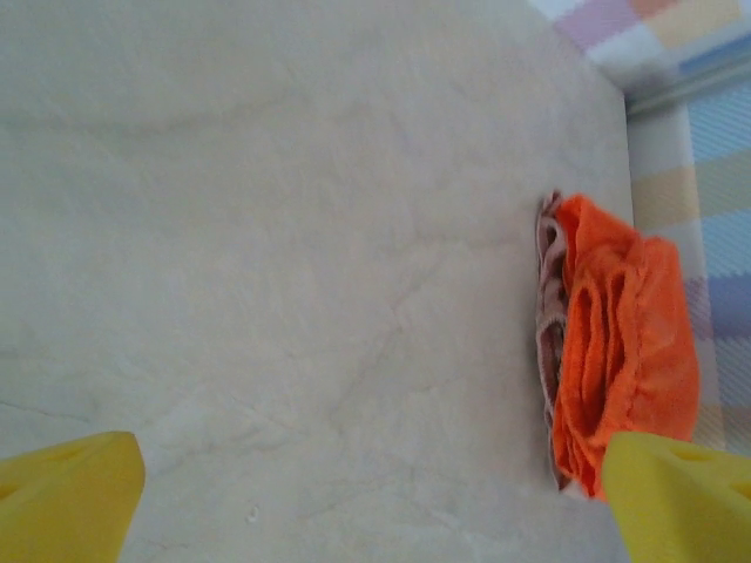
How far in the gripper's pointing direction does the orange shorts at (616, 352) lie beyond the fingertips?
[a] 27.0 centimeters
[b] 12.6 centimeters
[a] 27.0 centimeters
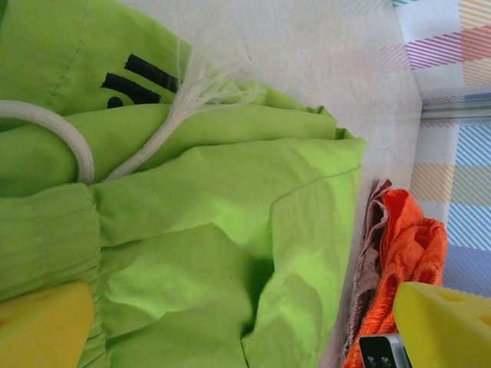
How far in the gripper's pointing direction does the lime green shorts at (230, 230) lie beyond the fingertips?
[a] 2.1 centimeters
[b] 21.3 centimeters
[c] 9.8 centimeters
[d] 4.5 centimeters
[d] 4.5 centimeters
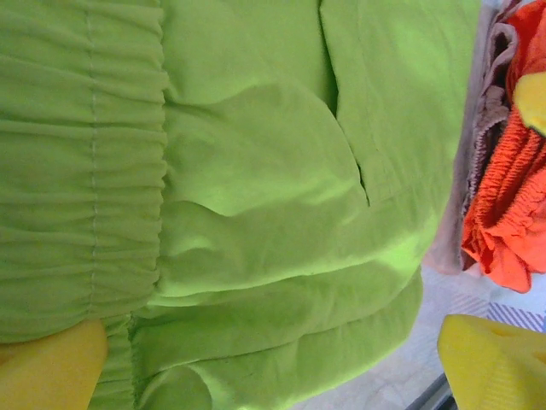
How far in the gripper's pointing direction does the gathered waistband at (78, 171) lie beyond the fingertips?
0.9 centimeters
